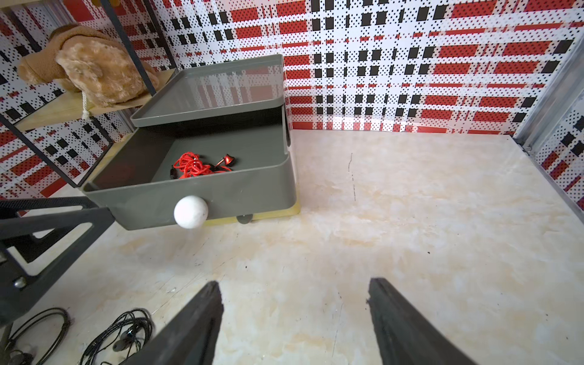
The round white knob near [190, 211] closer than 0.2 m to the fingertips? Format: JSON
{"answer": true}
